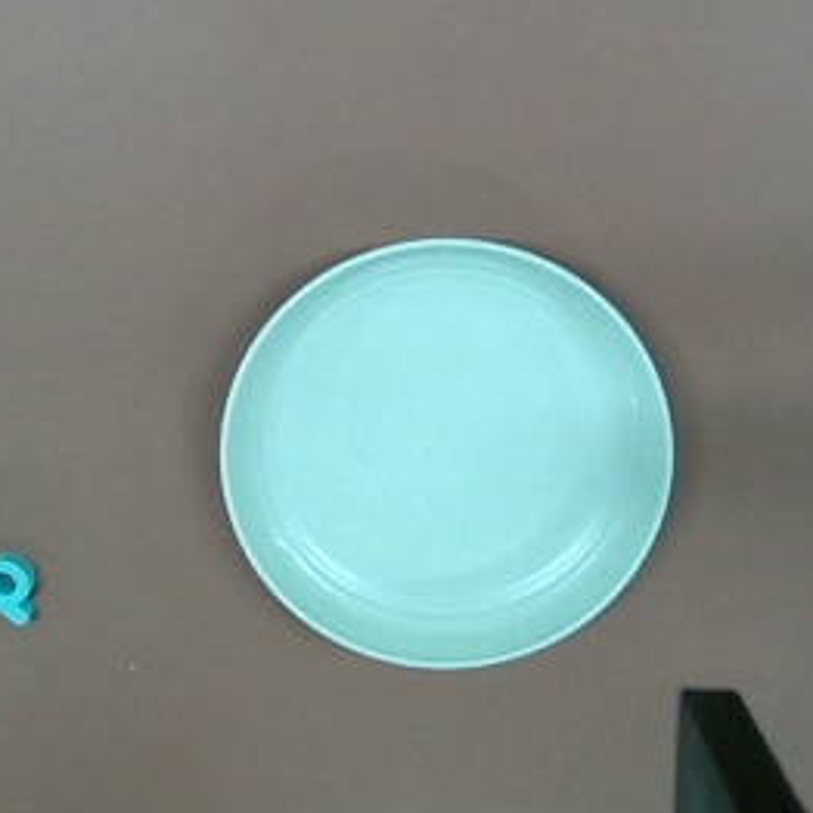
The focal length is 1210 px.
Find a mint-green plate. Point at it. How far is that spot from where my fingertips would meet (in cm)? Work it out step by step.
Where the fingertips would meet: at (335, 715), depth ≈ 16.4 cm
Mint-green plate: at (445, 429), depth ≈ 54.6 cm
Ahead = object depth - fingertip depth = 54.6 - 16.4 = 38.2 cm
Right of the fingertips ≈ 2.5 cm
Down from the fingertips ≈ 0.9 cm
Distance = sqrt(ahead^2 + right^2 + down^2) = sqrt(38.2^2 + 2.5^2 + 0.9^2) = 38.3 cm
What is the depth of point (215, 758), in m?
0.58
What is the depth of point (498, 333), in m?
0.54
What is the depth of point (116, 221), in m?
0.53
